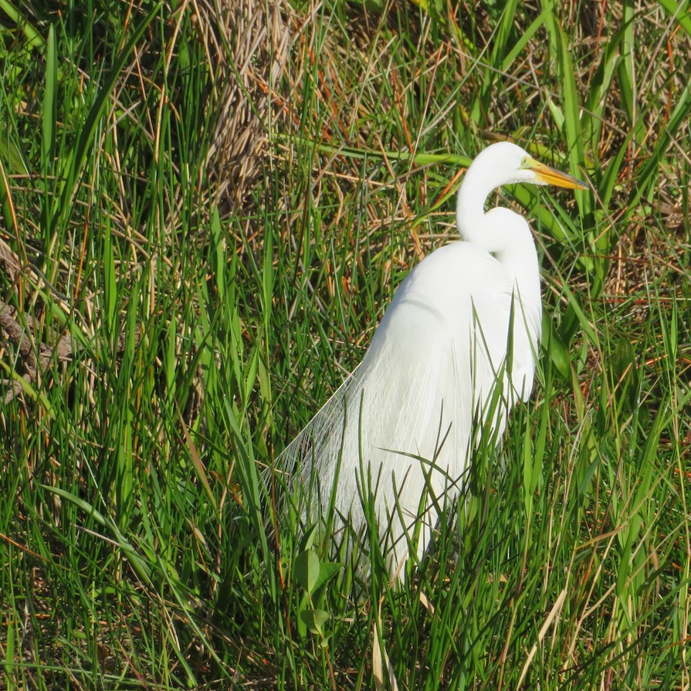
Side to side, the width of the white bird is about 0.25 m.
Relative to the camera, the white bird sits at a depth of 2.45 m.
